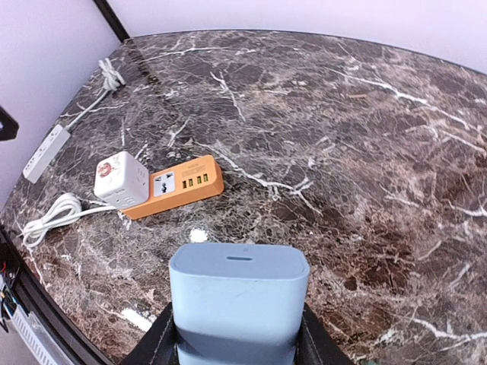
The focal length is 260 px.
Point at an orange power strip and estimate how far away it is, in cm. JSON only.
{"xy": [195, 180], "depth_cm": 34.7}
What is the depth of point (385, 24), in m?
0.410
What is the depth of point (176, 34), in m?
0.646
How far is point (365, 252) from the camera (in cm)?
27.4
